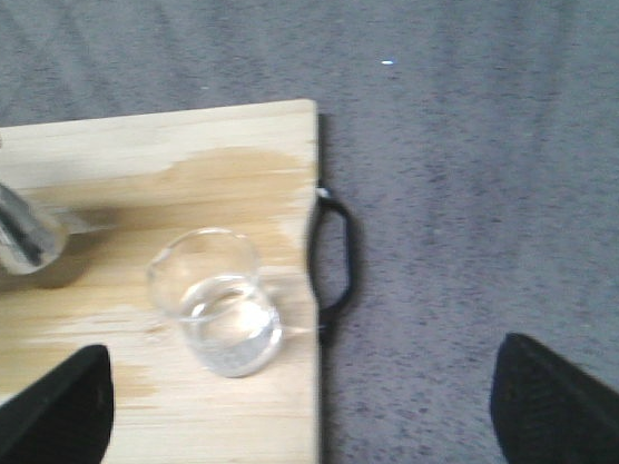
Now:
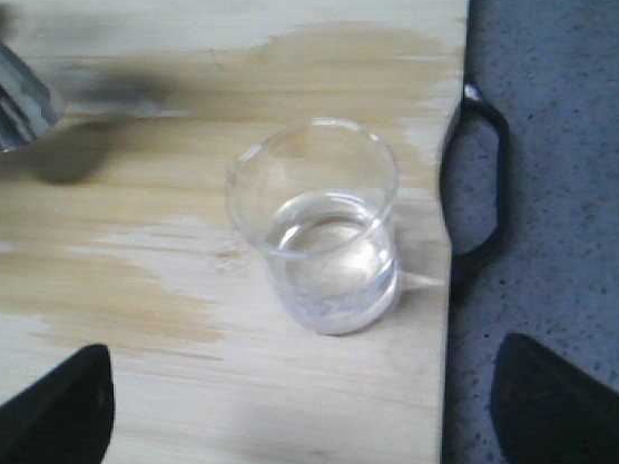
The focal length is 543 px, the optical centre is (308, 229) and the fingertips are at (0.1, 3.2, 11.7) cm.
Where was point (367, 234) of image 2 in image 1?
[247, 301]
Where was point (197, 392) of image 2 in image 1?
[141, 433]
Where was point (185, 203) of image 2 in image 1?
[118, 295]
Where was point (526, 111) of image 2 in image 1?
[364, 202]
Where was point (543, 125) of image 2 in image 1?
[377, 211]
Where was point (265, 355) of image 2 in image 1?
[189, 399]
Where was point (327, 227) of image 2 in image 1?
[225, 300]
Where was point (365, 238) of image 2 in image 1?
[249, 303]
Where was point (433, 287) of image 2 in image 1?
[305, 334]
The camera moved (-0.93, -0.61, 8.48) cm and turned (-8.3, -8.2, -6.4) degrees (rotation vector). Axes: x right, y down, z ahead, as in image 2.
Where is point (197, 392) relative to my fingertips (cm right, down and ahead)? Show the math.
Match in image 1: (141, 433)
Lens distortion: small
Corrected for the turn = (141, 433) rotated by (8.3, 8.2, 6.4) degrees = (212, 328)
Disparity in y = 328 - 392 = -64 px
Pixels from centre = 328 - 229 = 99 px
Depth = (focal length × move down - pixels from centre × move ahead) / disparity = (543 × (-0.61) - 99 × 8.48) / (-64) = (-331.23 - 839.52) / (-64) = -1170.75 / (-64) = 18.3 cm
Right of the camera = (x - centre x) × depth / focal length = (197 - 308) × 18.3 / 543 = -3.7 cm
Down from the camera = (y - centre y) × depth / focal length = (392 - 229) × 18.3 / 543 = 5.5 cm
Offset = (right, down, depth) - fingertips = (-3.7, 5.5, 18.3) - (0.1, 3.2, 11.7) = (-3.8, 2.3, 6.6) cm
Between the fingers? no
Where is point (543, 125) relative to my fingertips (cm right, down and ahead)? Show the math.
Match in image 1: (377, 211)
Lens distortion: small
Corrected for the turn = (377, 211) rotated by (8.3, 8.2, 6.4) degrees = (466, 142)
Disparity in x = 466 - 543 = -77 px
Pixels from centre = 466 - 308 = 158 px
Depth = (focal length × move right - pixels from centre × move ahead) / disparity = (543 × (-0.93) - 158 × 8.48) / (-77) = (-504.99 - 1339.84) / (-77) = -1844.83 / (-77) = 24.0 cm
Right of the camera = (x - centre x) × depth / focal length = (543 - 308) × 24.0 / 543 = 10.4 cm
Down from the camera = (y - centre y) × depth / focal length = (125 - 229) × 24.0 / 543 = -4.6 cm
Offset = (right, down, depth) - fingertips = (10.4, -4.6, 24.0) - (0.1, 3.2, 11.7) = (10.3, -7.8, 12.3) cm
Between the fingers? no
